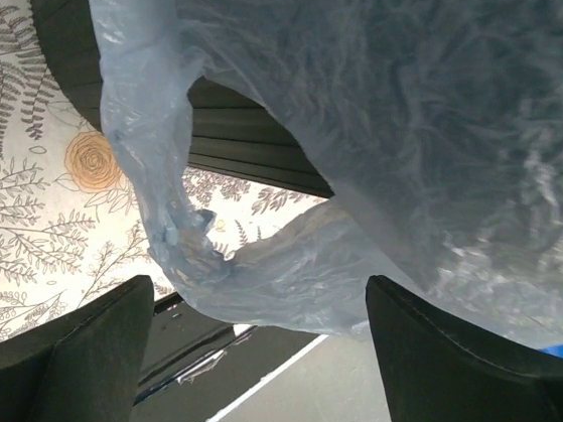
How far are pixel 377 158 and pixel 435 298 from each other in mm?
48

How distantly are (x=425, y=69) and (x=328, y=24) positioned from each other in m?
0.023

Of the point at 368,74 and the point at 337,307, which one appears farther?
the point at 337,307

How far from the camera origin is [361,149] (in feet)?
0.351

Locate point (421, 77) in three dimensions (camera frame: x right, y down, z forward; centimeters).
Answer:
(2.7, -2.6, 8.4)

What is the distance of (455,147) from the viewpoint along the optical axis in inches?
3.41

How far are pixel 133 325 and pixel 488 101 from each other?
0.344 ft

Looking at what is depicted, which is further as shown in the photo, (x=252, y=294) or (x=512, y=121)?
(x=252, y=294)

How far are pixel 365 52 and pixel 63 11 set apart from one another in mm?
181

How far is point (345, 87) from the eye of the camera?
0.098 meters

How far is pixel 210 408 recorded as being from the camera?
1.236ft

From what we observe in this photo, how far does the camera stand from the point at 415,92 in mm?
86

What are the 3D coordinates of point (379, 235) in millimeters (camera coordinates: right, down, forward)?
(28, 7, 125)

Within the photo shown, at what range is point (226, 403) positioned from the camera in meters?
0.389

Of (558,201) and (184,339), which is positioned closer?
(558,201)

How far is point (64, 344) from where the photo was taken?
0.082 m

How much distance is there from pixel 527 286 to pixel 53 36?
24.4 cm

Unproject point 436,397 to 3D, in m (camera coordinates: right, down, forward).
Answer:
(0.032, 0.039, 0.089)

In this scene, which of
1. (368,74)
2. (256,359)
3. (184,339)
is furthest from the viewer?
(256,359)

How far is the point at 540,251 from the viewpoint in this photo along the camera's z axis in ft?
0.312

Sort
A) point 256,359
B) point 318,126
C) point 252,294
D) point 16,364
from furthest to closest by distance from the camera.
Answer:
1. point 256,359
2. point 252,294
3. point 318,126
4. point 16,364

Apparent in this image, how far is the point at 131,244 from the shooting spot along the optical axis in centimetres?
30.8
